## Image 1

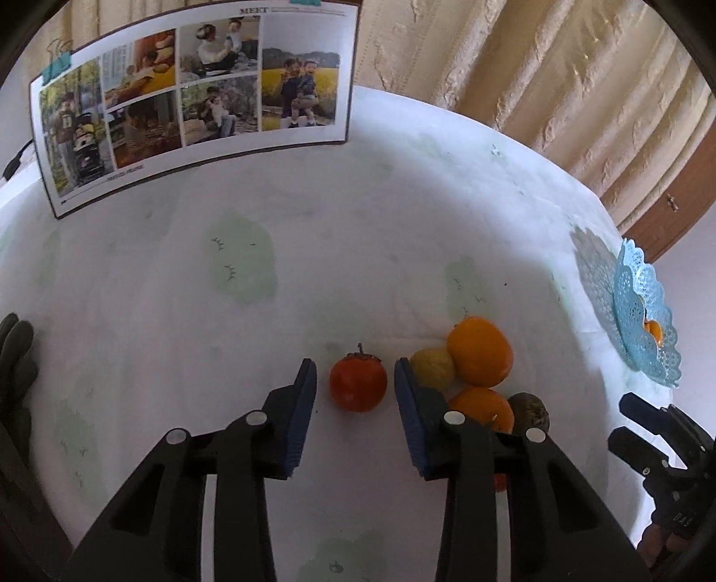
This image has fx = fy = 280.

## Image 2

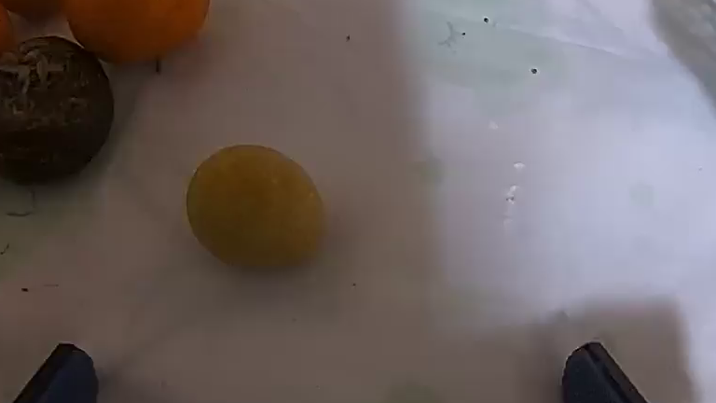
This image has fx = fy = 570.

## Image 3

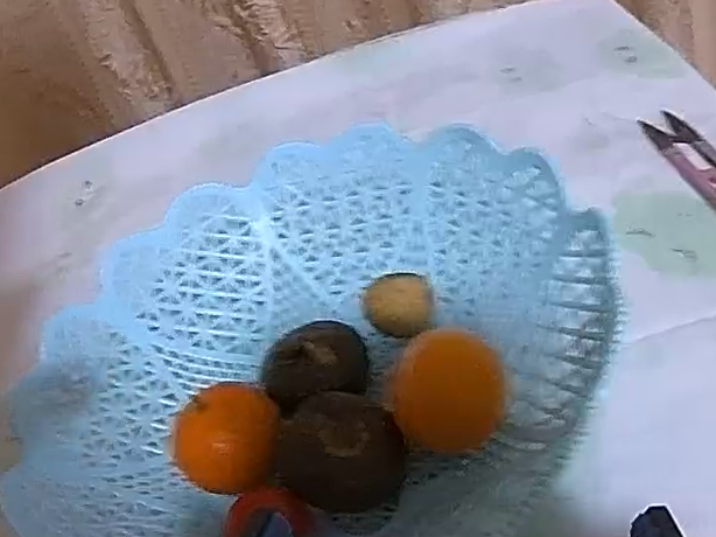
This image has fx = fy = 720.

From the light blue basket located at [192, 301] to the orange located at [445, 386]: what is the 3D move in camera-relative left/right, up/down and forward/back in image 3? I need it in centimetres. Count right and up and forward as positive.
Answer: 10.7, -3.0, -7.6
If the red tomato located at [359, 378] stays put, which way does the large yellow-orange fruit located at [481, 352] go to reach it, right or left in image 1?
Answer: left
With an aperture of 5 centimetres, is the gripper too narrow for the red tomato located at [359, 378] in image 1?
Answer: No.
